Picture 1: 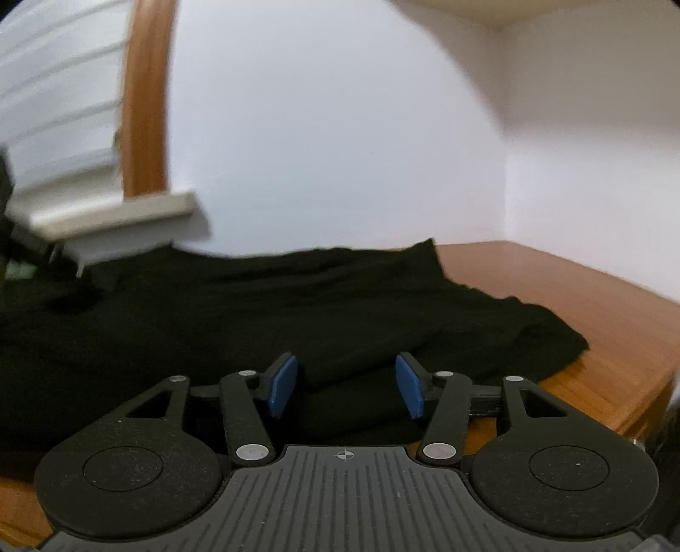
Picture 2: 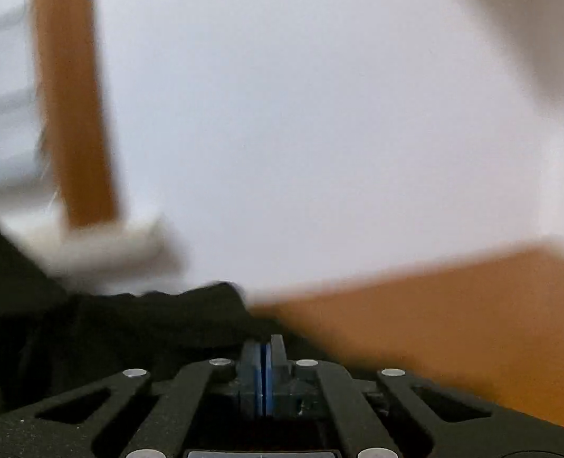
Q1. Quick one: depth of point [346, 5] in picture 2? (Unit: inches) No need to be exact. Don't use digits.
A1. eighteen inches

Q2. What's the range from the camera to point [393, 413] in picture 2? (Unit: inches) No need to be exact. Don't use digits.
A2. three inches

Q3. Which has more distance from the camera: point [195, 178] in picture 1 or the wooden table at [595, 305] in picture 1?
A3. point [195, 178] in picture 1

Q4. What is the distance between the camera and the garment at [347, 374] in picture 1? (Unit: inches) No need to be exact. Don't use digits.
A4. six inches

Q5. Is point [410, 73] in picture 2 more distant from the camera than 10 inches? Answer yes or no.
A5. yes

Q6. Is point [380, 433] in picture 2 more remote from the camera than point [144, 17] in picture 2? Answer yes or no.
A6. no

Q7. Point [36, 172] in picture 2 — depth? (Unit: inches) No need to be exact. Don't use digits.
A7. twenty inches

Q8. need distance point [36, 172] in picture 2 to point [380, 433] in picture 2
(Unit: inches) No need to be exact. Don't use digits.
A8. twenty-four inches

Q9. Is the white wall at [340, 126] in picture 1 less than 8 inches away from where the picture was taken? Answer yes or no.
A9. no

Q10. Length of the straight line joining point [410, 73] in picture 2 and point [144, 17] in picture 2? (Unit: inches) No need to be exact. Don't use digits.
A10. fourteen inches

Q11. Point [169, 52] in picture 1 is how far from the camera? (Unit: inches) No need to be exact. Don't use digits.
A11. thirteen inches

